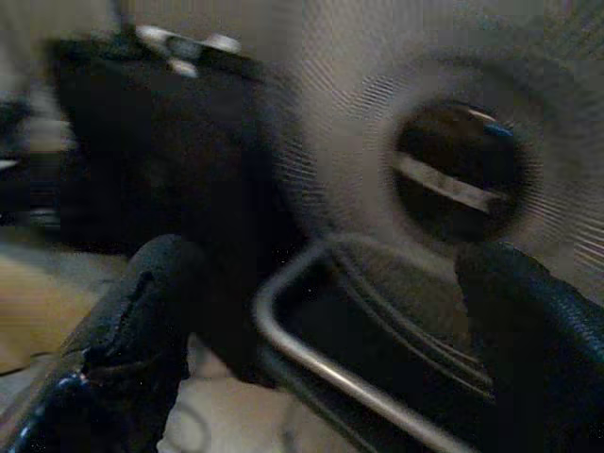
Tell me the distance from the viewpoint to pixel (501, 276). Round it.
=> About 8 centimetres from the camera.
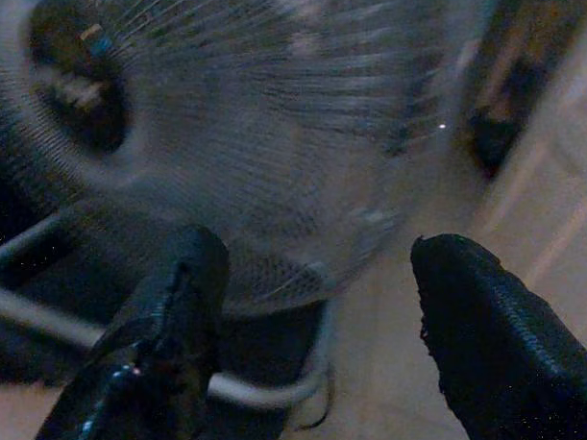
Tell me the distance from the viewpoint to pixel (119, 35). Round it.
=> About 22 centimetres from the camera.
